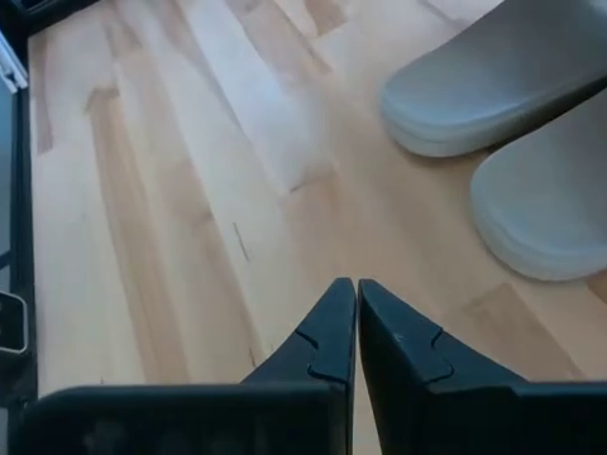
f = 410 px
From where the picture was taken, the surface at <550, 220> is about 19.3 centimetres away.
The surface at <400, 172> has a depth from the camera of 26.2 centimetres.
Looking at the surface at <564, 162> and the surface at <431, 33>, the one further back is the surface at <431, 33>.
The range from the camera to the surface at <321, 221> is 26.1 centimetres.
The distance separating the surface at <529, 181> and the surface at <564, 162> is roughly 2.1 centimetres.
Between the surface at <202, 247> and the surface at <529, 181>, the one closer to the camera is the surface at <529, 181>.
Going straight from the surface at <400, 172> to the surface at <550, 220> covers 9.6 centimetres.
